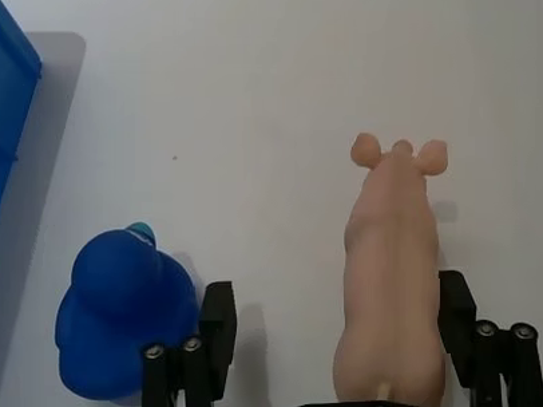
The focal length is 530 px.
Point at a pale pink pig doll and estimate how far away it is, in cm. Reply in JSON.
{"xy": [389, 358], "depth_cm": 13.9}
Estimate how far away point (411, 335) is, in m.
0.143
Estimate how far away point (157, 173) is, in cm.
22.6
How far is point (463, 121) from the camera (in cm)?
23.4
